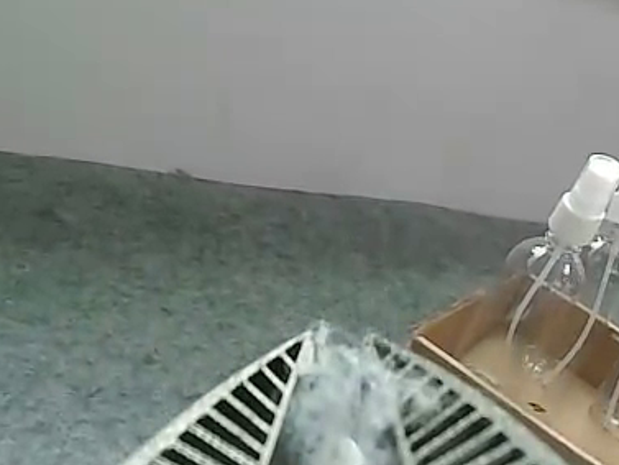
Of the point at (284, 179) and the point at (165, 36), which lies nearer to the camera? point at (165, 36)
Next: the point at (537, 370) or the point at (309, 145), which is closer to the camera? point at (537, 370)
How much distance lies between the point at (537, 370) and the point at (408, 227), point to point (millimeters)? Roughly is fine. 168
